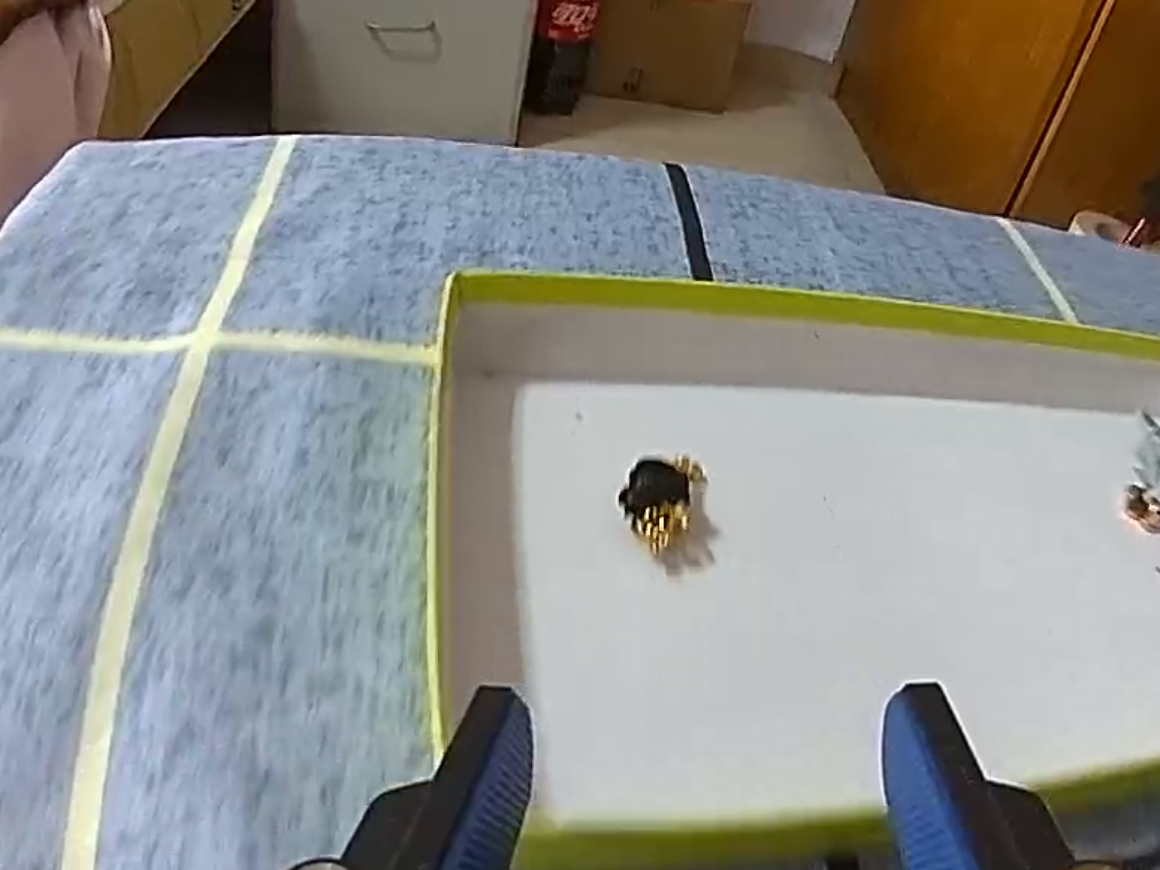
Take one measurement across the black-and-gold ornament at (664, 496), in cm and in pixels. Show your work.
Actual size: about 2.4 cm
Opposite edges: (641, 544), (685, 456)
Size in the image = sqrt((685 - 641)^2 + (544 - 456)^2) = 98 px
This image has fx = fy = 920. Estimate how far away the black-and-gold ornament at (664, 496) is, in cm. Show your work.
Distance = focal length * actual size / size in the image = 920 * 2.4 / 98 = 22.5 cm
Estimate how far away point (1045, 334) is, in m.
0.286
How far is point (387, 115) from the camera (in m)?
1.240
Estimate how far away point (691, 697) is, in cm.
19.8
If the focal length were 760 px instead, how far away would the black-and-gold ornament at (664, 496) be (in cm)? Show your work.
Distance = focal length * actual size / size in the image = 760 * 2.4 / 98 = 18.6 cm
